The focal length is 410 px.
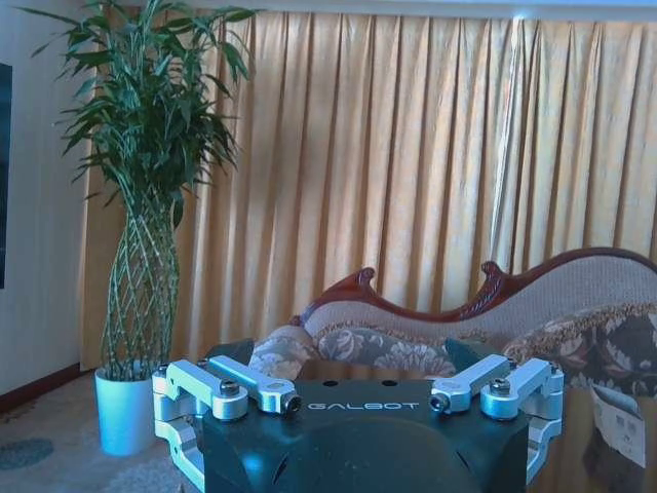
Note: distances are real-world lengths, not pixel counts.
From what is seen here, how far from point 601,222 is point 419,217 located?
1.043 m

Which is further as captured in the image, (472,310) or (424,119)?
(424,119)

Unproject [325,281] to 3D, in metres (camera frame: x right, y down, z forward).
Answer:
(-0.027, 0.183, 2.457)

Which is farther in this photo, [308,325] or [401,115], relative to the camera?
[401,115]

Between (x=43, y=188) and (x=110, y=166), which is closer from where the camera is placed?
(x=110, y=166)

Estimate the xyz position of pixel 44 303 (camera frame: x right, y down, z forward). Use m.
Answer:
(-1.631, 0.295, 2.287)

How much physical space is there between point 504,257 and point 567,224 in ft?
1.389

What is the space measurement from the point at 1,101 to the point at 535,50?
269.0 cm

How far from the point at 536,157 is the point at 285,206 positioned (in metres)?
1.498

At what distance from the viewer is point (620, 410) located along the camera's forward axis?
47.9 cm

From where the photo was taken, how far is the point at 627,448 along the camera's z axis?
0.471 metres

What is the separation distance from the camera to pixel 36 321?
7.347 ft

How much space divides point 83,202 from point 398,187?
194.9 cm

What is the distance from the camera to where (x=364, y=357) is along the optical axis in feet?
5.213

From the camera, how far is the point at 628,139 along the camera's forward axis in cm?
229.3

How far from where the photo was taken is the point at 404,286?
2.388m

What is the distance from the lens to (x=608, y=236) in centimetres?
231.7

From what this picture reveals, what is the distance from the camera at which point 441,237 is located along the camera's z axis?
238.4cm

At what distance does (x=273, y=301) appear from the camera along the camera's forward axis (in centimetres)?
251.3

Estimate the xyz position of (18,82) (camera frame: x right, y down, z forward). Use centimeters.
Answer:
(-158.2, -85.9, 203.7)

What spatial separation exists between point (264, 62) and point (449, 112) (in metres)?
1.145
